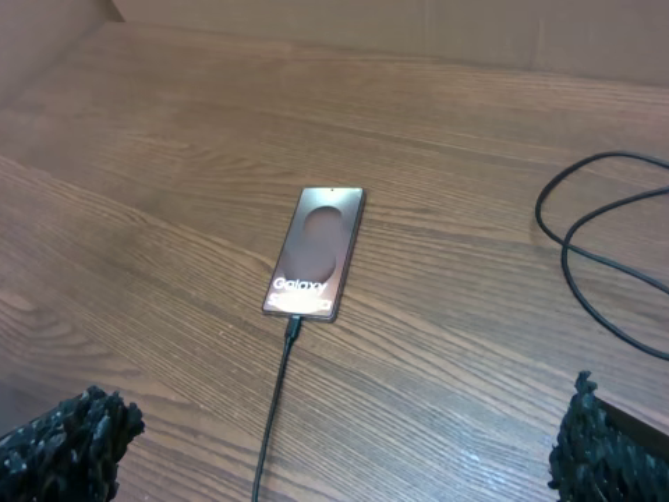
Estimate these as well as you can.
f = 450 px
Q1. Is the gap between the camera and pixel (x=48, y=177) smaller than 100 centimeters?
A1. yes

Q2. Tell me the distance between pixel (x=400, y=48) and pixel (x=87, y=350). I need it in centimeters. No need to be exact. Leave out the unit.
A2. 57

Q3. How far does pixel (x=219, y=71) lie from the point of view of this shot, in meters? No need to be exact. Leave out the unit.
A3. 0.75

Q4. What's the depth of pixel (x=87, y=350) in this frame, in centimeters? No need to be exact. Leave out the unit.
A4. 49

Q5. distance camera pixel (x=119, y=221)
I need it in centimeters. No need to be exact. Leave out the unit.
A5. 60

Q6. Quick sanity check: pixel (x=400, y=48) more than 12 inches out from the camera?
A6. yes

